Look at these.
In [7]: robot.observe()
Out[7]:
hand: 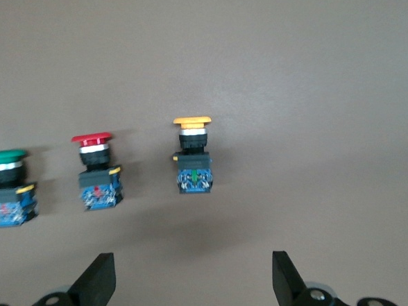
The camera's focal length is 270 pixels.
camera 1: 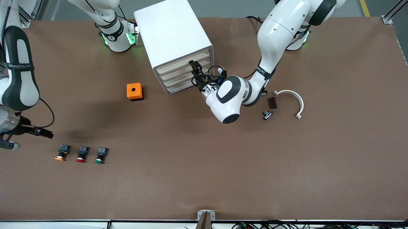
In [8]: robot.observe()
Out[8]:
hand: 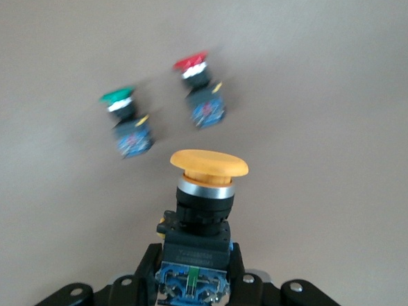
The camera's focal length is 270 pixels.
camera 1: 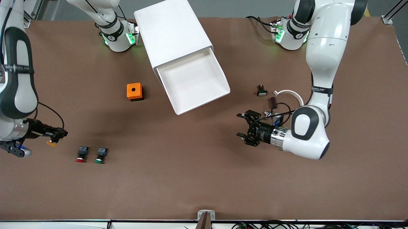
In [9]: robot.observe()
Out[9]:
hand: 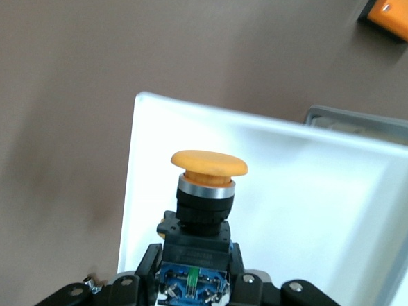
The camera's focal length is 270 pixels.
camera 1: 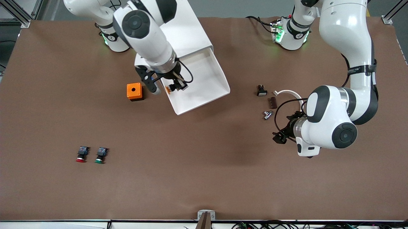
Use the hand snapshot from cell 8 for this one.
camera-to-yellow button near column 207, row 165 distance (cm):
12.7
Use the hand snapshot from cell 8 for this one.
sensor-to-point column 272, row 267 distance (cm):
40.6
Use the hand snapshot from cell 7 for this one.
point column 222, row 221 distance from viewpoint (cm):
31.4
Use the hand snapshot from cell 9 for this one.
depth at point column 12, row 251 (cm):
55.2
